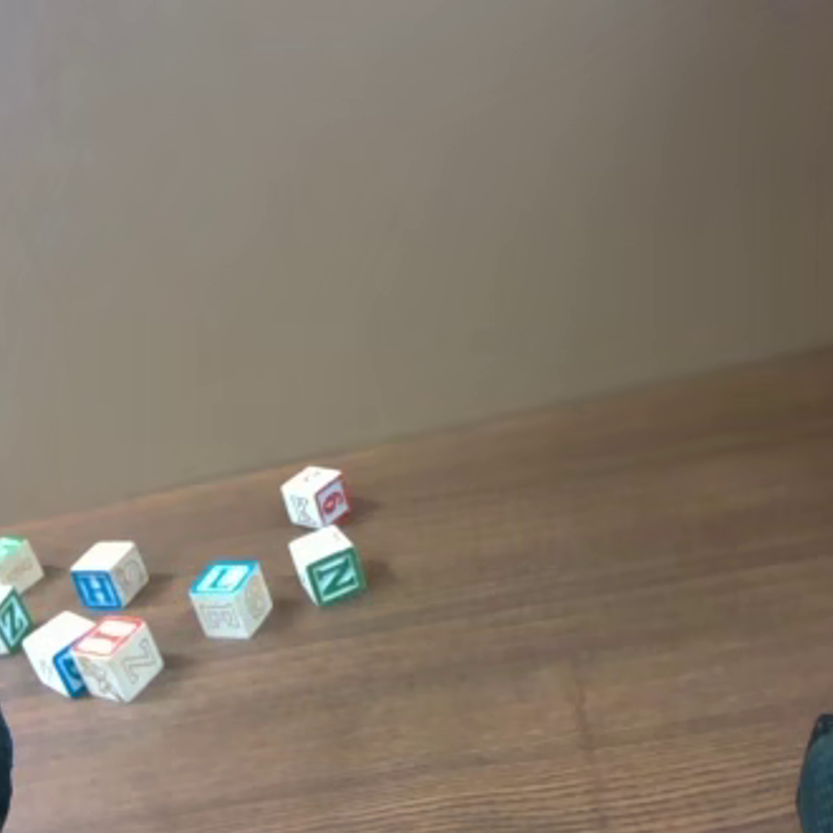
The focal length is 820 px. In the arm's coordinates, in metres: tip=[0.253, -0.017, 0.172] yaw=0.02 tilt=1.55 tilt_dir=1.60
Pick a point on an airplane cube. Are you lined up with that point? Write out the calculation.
Airplane cube: at (230, 602)
Going straight down, the gripper lands: below the image
Error right in the image: about -0.132 m
Error up in the image: about 0.288 m
Image right, in the arm's axes = (cos(yaw), sin(yaw)) = (cos(0.02), sin(0.02)) = (1.000, 0.020)
Image up, in the arm's axes = (-sin(yaw), cos(yaw)) = (-0.020, 1.000)
Move = error right * image right + error up * image up = -0.132 * (1.000, 0.020) + 0.288 * (-0.020, 1.000) = (-0.138, 0.285) m
New position = tip + move = (0.253, -0.017) + (-0.138, 0.285) = (0.115, 0.268) m
Length of the move = sqrt((-0.138)^2 + 0.285^2) = 0.317 m
Lined up (within 0.02 m)? 0.317 >= 0.02, so no
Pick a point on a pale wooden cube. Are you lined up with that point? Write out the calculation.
Pale wooden cube: at (119, 657)
Going straight down, the gripper lands: below the image
Error right in the image: about -0.184 m
Error up in the image: about 0.255 m
Image right, in the arm's axes = (cos(yaw), sin(yaw)) = (cos(0.02), sin(0.02)) = (1.000, 0.020)
Image up, in the arm's axes = (-sin(yaw), cos(yaw)) = (-0.020, 1.000)
Move = error right * image right + error up * image up = -0.184 * (1.000, 0.020) + 0.255 * (-0.020, 1.000) = (-0.189, 0.251) m
New position = tip + move = (0.253, -0.017) + (-0.189, 0.251) = (0.064, 0.234) m
Length of the move = sqrt((-0.189)^2 + 0.251^2) = 0.314 m
Lined up (within 0.02 m)? 0.314 >= 0.02, so no
